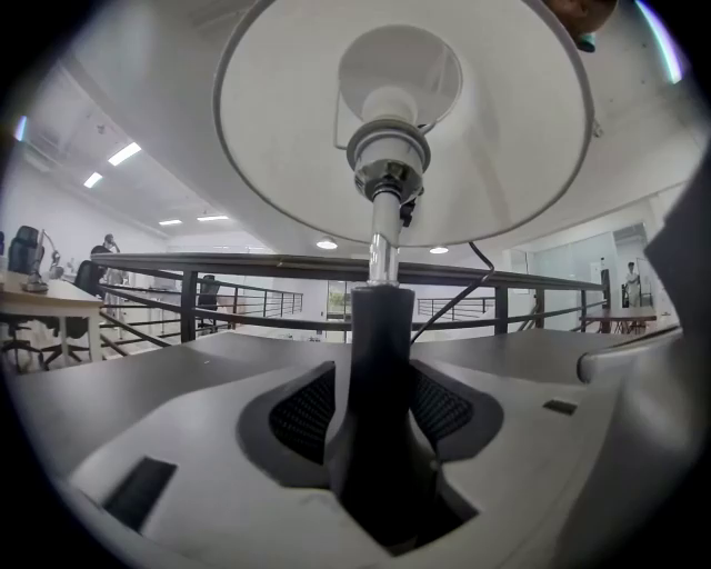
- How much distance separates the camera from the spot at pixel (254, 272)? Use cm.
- 57.1 cm.
